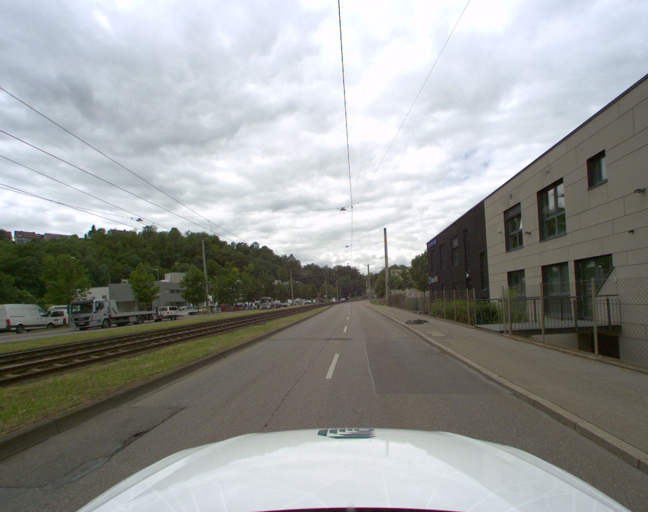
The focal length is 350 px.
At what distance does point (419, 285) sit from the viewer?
5554cm

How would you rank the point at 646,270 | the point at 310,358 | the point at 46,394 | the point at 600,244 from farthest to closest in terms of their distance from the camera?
1. the point at 600,244
2. the point at 646,270
3. the point at 310,358
4. the point at 46,394

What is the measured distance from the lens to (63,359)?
10.3 m

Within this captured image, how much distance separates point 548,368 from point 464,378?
1658 mm

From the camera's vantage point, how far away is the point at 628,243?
10621mm

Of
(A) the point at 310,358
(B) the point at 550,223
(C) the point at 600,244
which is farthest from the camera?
(B) the point at 550,223

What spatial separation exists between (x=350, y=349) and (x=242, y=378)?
4.37 metres

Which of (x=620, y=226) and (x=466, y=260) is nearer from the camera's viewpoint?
(x=620, y=226)

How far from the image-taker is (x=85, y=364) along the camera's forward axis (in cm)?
910

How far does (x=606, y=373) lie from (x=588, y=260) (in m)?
9.19

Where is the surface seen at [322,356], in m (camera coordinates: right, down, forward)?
(-0.01, 2.65, 9.05)

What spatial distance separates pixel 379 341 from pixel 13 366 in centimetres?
1069

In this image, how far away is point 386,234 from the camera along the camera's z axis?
56474 millimetres

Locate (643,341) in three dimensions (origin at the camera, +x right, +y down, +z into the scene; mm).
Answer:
(9787, 2561, 9928)

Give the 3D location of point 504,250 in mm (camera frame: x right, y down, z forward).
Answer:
(10410, -289, 19635)

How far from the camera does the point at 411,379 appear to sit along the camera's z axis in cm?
617

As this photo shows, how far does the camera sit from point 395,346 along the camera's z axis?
10.7m

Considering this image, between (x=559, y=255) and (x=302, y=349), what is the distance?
38.2 feet

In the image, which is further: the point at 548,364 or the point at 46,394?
the point at 548,364

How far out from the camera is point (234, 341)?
11790 mm

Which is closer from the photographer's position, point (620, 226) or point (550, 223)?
point (620, 226)

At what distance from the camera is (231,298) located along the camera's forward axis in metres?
69.3

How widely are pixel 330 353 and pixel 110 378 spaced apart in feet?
17.0
